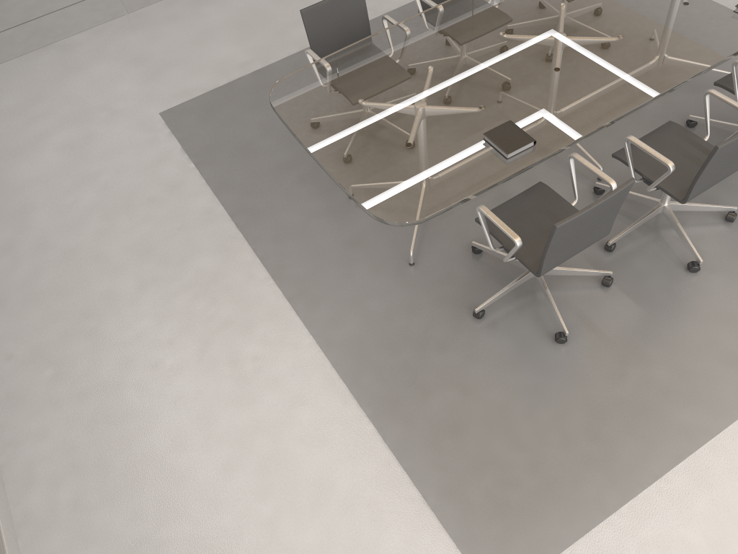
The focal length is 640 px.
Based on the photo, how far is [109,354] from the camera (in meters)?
3.34

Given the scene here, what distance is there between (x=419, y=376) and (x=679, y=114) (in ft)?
7.97

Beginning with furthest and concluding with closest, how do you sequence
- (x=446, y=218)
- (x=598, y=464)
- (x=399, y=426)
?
(x=446, y=218) > (x=399, y=426) > (x=598, y=464)

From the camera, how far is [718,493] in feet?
8.45

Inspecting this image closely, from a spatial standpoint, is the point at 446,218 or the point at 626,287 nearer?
the point at 626,287

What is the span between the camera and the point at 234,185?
4.03m

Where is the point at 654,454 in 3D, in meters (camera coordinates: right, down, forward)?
(1.20, 0.75, 2.70)

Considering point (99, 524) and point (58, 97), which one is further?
point (58, 97)

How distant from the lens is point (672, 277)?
3233 millimetres

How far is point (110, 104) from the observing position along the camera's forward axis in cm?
473

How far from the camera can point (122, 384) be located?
10.5ft

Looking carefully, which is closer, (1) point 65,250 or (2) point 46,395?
(2) point 46,395

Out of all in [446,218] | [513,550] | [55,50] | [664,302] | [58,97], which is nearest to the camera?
[513,550]

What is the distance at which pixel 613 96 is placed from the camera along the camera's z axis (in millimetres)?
3040

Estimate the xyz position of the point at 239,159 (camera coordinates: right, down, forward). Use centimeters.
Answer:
(-84, -76, 417)

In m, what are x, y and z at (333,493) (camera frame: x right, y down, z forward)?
(-0.15, 0.93, 2.75)

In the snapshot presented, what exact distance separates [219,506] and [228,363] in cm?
72

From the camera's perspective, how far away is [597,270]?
10.5 ft

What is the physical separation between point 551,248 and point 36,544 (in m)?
2.53

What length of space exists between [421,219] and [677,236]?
158 centimetres

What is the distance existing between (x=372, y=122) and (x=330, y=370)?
48.4 inches

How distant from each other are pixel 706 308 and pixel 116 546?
2913 millimetres

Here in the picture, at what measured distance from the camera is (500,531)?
2.58 meters
